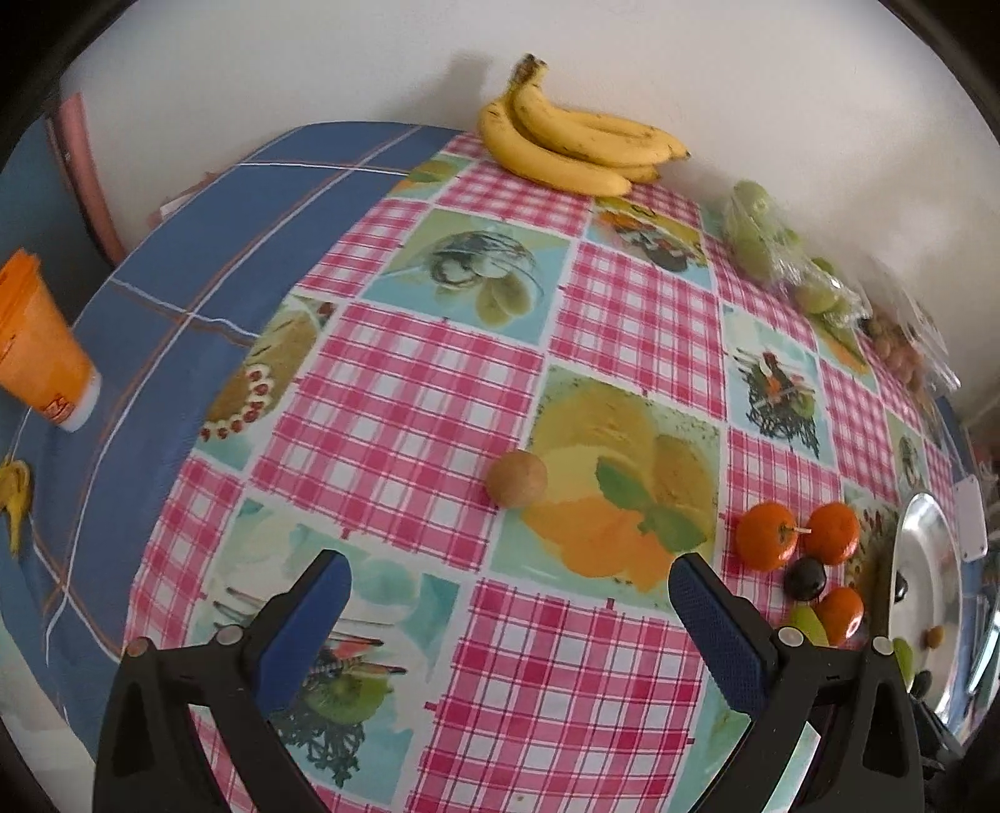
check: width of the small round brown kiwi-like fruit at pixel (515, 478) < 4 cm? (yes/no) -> yes
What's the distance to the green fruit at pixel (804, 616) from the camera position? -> Maybe 14 cm.
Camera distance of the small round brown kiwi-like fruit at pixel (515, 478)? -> 16 cm.
